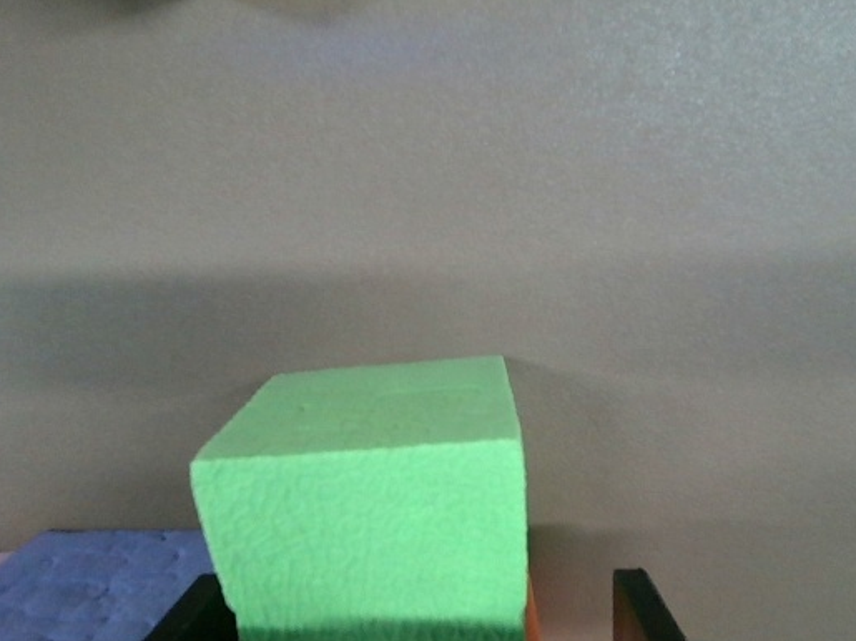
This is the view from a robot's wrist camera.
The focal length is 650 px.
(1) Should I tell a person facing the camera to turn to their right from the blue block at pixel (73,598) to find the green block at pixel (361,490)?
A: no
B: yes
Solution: A
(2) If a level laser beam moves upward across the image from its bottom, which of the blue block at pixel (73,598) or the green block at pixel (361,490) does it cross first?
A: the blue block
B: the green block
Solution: A
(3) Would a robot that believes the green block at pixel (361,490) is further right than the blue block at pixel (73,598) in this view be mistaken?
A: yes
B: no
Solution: B
